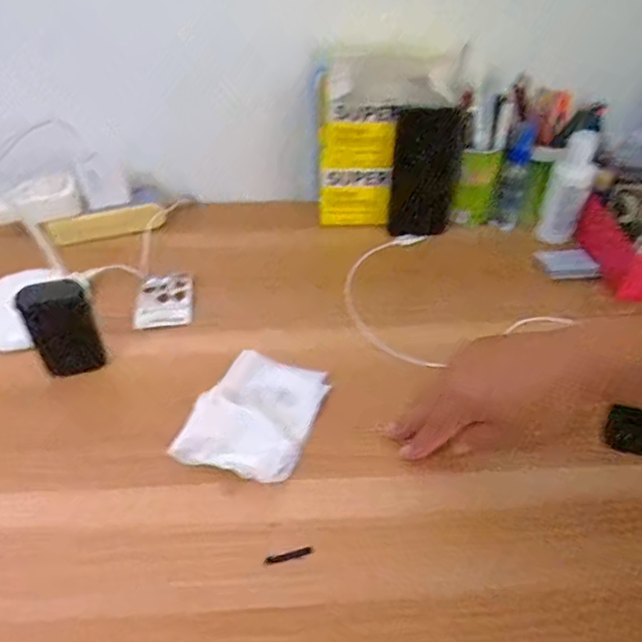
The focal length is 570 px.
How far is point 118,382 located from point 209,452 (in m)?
0.129

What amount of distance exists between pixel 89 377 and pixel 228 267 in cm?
19.8

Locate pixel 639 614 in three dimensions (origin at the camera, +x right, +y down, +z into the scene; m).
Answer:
(0.210, 0.193, 0.375)

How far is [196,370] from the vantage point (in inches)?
20.90

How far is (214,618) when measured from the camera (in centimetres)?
36.7

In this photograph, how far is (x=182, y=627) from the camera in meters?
0.363

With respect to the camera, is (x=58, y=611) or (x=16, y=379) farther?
(x=16, y=379)

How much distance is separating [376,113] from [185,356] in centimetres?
31.7

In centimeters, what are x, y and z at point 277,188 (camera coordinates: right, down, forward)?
(-5.8, -17.4, 75.2)

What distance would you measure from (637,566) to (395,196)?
17.33 inches

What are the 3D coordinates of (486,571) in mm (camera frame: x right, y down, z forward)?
(114, 172, 394)

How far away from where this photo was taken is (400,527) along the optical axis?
1.362 ft

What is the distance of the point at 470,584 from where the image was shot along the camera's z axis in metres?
0.388

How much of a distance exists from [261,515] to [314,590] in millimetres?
67

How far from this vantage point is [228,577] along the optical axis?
15.26 inches

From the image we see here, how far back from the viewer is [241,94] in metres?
0.671

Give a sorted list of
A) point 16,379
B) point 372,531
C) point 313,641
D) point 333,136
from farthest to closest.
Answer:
point 333,136 > point 16,379 > point 372,531 > point 313,641

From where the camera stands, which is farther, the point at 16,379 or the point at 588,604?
the point at 16,379

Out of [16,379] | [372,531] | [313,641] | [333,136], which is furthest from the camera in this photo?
[333,136]

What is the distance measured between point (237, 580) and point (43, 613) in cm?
12.4

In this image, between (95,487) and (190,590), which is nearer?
(190,590)

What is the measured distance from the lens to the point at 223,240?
65.0cm

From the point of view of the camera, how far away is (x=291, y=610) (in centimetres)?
37.4
